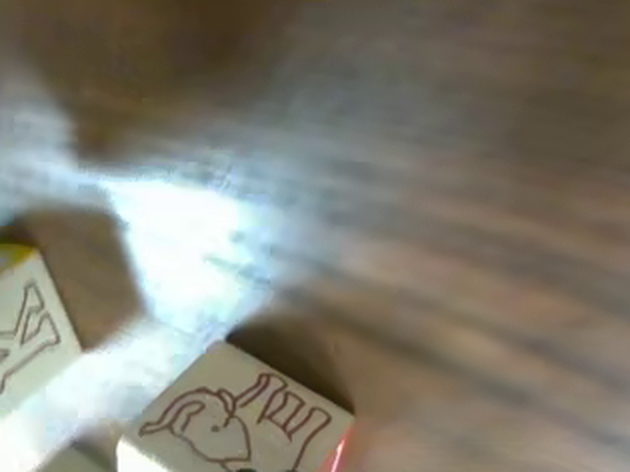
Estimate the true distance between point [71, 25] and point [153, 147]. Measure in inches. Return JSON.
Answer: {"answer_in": 0.9}
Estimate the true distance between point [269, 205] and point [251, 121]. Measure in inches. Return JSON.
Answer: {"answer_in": 0.5}
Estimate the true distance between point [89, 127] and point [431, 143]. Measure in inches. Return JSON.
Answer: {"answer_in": 2.5}
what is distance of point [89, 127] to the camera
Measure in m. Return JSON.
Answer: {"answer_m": 0.116}
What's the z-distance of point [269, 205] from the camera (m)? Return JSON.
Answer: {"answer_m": 0.103}
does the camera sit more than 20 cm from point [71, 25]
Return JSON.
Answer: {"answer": false}
